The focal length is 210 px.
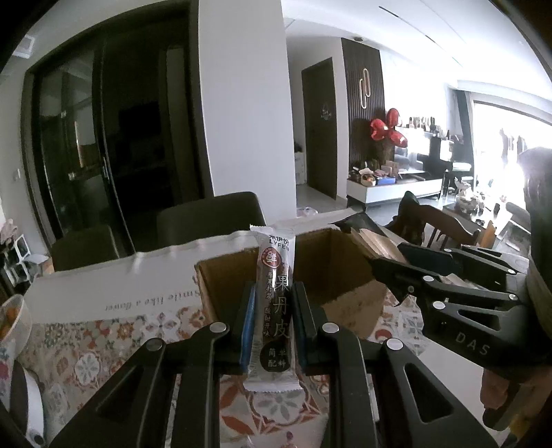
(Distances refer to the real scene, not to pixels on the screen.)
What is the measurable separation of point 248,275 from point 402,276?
0.783ft

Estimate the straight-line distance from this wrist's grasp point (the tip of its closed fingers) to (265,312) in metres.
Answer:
0.03

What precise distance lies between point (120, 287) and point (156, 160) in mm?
1138

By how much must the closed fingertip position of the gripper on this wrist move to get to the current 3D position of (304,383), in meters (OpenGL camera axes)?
(0.045, -0.183, -0.121)

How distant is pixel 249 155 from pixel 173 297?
1.12 metres

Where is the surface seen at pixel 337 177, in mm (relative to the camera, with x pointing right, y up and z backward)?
(893, 785, -2801)

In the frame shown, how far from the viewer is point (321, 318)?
0.09 meters

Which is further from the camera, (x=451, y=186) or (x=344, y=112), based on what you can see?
(x=451, y=186)

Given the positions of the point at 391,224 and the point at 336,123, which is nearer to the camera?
the point at 391,224

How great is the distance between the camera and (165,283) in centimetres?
47.3

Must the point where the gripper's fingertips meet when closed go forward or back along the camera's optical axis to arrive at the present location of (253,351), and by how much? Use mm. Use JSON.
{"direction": "back", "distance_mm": 33}

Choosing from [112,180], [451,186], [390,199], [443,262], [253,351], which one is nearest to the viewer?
[253,351]

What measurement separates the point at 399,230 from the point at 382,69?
270.9cm

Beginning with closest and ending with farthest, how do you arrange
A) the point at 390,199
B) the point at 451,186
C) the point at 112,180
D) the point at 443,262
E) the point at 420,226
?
the point at 443,262
the point at 420,226
the point at 112,180
the point at 390,199
the point at 451,186

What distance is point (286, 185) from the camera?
151.2cm

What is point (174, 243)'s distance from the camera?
2.111 feet

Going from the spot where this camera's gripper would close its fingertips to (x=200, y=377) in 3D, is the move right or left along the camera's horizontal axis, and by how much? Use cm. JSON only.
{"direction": "left", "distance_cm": 2.2}

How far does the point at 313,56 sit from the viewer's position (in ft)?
7.57

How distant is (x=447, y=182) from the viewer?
2738 mm

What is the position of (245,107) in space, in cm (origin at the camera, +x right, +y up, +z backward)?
(-17.7, 80.6, -117.3)

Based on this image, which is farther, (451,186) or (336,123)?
(451,186)

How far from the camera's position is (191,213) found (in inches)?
26.19

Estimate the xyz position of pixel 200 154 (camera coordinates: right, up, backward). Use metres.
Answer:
(-0.457, 0.499, -1.203)

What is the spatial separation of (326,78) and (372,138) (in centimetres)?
106.5

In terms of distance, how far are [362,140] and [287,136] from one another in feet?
5.07

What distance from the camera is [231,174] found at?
1.34 metres

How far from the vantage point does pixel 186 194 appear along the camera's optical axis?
4.788 feet
